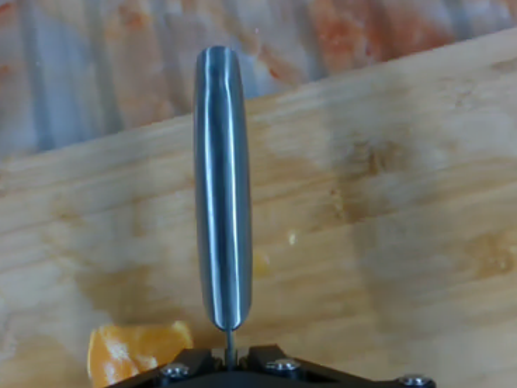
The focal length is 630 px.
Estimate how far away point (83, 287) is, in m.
0.32
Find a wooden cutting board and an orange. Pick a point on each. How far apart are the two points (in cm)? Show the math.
Wooden cutting board: pixel (462, 266), depth ≈ 29.6 cm
Orange: pixel (132, 349), depth ≈ 28.6 cm
Difference in the image plane ≈ 15.6 cm
Depth difference = 29.6 − 28.6 = 1.0 cm
Distance = √(difference in the image plane² + depth difference²) = √(15.6² + 1.0²) = 15.6 cm
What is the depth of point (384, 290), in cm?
29.9
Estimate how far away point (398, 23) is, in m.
0.35
